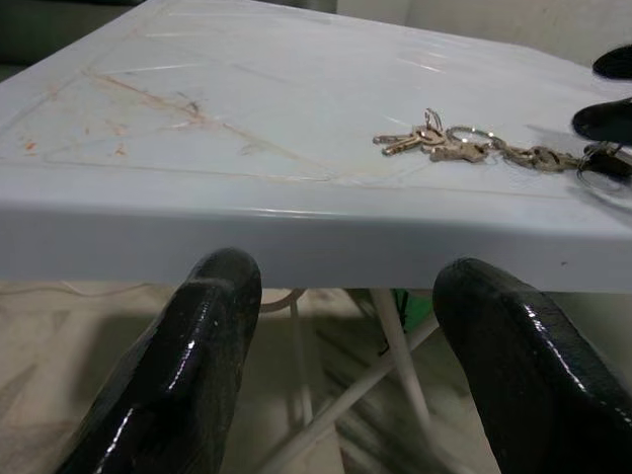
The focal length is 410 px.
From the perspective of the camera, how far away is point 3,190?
0.518 ft

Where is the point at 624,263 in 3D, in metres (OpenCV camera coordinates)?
(0.167, 0.015, 0.221)

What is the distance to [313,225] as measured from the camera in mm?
182

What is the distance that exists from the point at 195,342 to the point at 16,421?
3.249 feet

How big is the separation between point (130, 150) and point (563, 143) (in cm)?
30.2

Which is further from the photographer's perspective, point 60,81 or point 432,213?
point 60,81

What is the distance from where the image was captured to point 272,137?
0.24 metres

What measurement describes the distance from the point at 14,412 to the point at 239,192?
91.9cm

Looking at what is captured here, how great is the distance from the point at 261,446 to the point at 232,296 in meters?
0.85

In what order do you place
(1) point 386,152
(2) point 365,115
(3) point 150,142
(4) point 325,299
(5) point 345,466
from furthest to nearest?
(4) point 325,299, (5) point 345,466, (2) point 365,115, (1) point 386,152, (3) point 150,142

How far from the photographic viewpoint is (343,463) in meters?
0.82

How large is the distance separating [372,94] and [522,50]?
67.6 centimetres

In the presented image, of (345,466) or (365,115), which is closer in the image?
(365,115)

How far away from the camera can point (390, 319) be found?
0.51 meters

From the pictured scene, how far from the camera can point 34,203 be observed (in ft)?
0.52

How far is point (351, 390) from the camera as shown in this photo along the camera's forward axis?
63.8 cm

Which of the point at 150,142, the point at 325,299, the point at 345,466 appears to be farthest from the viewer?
the point at 325,299

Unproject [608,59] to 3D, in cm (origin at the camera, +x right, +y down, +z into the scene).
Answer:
(19.8, -12.1, 27.7)

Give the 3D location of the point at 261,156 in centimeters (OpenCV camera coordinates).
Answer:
(-2.8, -4.2, 21.7)

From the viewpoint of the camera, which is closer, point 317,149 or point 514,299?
point 514,299

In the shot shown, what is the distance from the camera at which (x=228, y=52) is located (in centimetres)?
40.7

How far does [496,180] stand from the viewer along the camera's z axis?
23.8cm

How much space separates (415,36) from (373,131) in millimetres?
584
